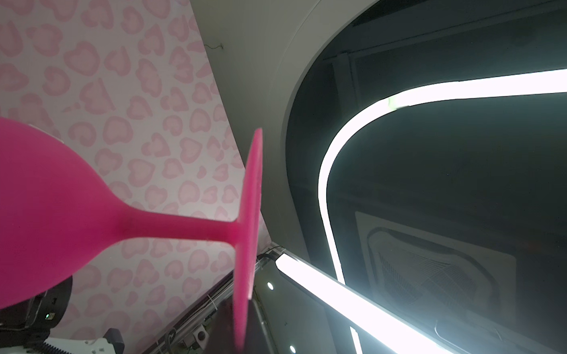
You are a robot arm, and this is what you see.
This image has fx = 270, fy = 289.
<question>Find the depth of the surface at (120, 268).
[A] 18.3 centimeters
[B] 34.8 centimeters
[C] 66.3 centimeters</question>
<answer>C</answer>
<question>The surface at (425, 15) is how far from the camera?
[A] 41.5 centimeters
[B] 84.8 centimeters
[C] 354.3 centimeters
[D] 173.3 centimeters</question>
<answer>D</answer>
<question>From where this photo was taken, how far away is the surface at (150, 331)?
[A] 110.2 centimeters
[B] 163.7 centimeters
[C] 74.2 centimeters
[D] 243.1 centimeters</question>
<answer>C</answer>
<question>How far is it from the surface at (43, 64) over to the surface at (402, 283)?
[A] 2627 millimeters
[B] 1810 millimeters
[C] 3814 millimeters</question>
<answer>A</answer>
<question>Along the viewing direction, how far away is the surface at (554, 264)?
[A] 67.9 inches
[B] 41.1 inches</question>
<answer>A</answer>
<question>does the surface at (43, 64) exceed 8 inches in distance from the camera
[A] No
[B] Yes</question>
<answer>B</answer>
